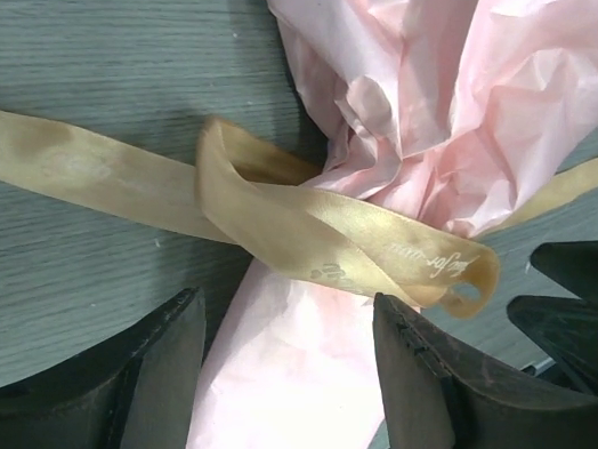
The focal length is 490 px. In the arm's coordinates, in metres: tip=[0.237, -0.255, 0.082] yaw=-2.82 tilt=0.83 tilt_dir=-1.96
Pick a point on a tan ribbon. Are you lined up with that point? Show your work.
Tan ribbon: at (333, 241)
Going straight down, the gripper lands at: (190, 247)
Gap right in the picture ~ 0.025 m
Gap up in the picture ~ 0.013 m
Picture right, in the arm's axes = (cos(yaw), sin(yaw)) = (cos(-2.82), sin(-2.82)) = (-0.949, -0.316)
Picture up, in the arm's axes = (-sin(yaw), cos(yaw)) = (0.316, -0.949)
Move = gap right * picture right + gap up * picture up = 0.025 * (-0.949, -0.316) + 0.013 * (0.316, -0.949) = (-0.020, -0.020) m
Target = tip + move = (0.237, -0.255) + (-0.020, -0.020) = (0.217, -0.275) m
Length of the move = sqrt((-0.020)**2 + (-0.020)**2) = 0.028 m
Lined up (within 0.02 m)? 0.028 >= 0.02, so no
